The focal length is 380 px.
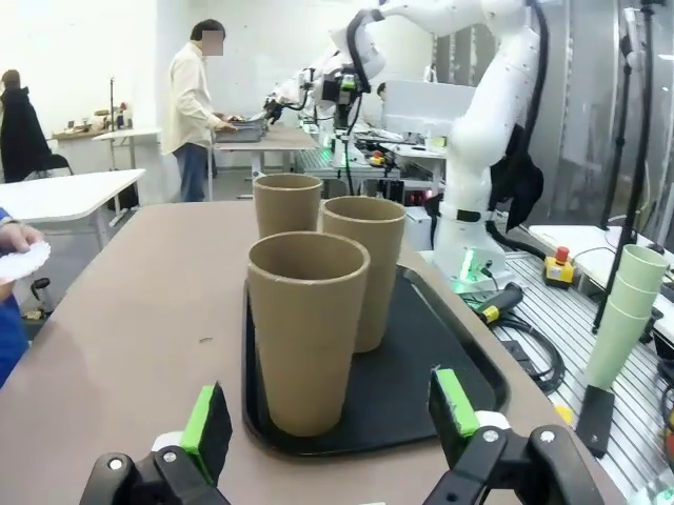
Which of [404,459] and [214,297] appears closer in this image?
[404,459]

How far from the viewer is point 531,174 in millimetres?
2808

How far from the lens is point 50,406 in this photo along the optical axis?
0.937 feet

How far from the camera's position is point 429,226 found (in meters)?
2.213

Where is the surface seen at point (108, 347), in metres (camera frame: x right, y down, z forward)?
(-0.268, 0.106, 0.386)

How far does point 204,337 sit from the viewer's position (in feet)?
1.400

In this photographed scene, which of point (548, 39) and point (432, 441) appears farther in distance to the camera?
point (548, 39)

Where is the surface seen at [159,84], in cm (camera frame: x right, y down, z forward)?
(-180.0, -176.5, 332.5)

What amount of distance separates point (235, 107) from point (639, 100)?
4.228 meters

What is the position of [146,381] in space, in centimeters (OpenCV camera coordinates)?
(-19.5, 12.8, 34.6)

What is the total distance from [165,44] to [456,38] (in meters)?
3.382

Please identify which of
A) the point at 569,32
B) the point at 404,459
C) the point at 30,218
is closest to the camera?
the point at 404,459

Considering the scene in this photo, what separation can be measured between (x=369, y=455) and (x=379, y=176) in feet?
6.659

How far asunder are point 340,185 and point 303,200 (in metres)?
1.840

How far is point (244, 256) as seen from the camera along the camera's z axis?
2.110 ft

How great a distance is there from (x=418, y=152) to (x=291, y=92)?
0.834m

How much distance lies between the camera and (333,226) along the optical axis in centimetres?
35.3

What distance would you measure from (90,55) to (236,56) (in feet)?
5.856

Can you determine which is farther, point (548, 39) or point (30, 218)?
point (30, 218)

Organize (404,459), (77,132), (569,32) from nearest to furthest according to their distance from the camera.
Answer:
(404,459), (569,32), (77,132)

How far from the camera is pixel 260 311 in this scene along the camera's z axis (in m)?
0.253

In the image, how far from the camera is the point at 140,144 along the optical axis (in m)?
3.363

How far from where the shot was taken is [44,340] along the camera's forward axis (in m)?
0.377
